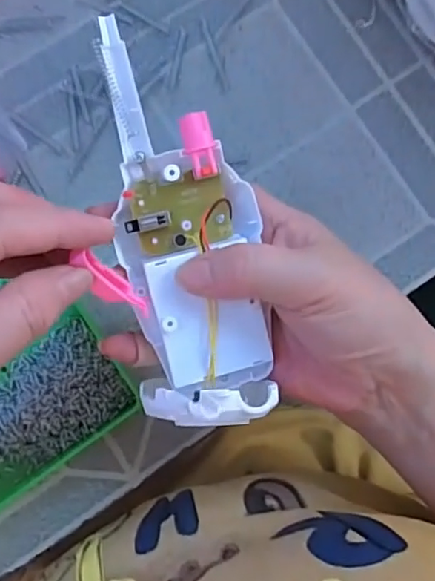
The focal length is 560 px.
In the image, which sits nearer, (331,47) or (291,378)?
(291,378)

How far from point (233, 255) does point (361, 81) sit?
0.681 feet

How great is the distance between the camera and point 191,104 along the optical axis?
0.359 metres

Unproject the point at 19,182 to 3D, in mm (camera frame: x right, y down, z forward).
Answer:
(-126, -69, 347)

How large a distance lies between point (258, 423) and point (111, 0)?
30.6 centimetres

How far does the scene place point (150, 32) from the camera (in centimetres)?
35.6

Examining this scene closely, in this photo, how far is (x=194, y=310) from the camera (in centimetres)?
24.1

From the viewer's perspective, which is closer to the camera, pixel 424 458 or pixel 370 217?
pixel 424 458

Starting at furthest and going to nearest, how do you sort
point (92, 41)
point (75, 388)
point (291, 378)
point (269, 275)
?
point (92, 41)
point (75, 388)
point (291, 378)
point (269, 275)

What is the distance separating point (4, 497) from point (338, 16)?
0.369 metres

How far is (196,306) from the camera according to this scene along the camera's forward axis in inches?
9.48

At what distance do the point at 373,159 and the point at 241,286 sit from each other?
18.8 cm

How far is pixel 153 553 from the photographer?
0.297m

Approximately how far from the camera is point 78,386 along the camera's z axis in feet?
1.047

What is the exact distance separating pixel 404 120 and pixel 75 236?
258 mm

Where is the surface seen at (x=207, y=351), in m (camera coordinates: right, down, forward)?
(-0.005, 0.026, 0.247)

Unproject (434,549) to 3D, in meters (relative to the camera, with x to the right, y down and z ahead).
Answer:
(0.089, 0.105, 0.236)

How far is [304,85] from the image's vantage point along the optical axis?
0.365 meters

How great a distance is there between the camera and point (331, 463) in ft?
1.267

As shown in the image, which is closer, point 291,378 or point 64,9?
point 291,378

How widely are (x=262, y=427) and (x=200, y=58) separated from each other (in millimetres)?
256

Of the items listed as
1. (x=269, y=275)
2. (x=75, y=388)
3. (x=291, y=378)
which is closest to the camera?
(x=269, y=275)

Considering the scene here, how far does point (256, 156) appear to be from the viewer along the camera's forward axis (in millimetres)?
359
